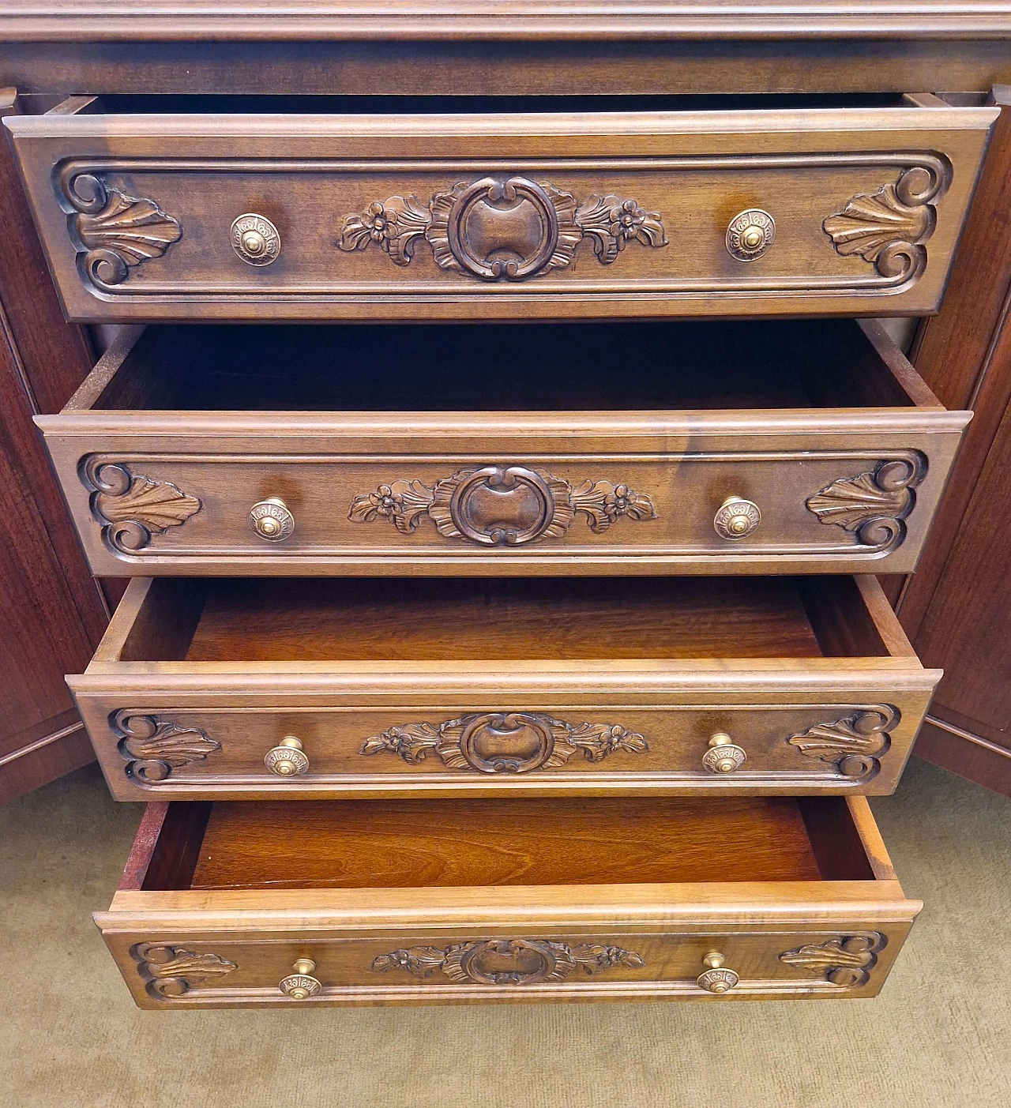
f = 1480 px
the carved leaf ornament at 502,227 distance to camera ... 0.887 metres
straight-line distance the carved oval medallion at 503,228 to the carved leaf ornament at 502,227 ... 0.001 metres
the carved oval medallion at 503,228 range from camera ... 0.888 metres
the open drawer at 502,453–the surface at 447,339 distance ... 0.263 metres
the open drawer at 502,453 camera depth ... 0.924 metres
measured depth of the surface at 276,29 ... 0.870 metres
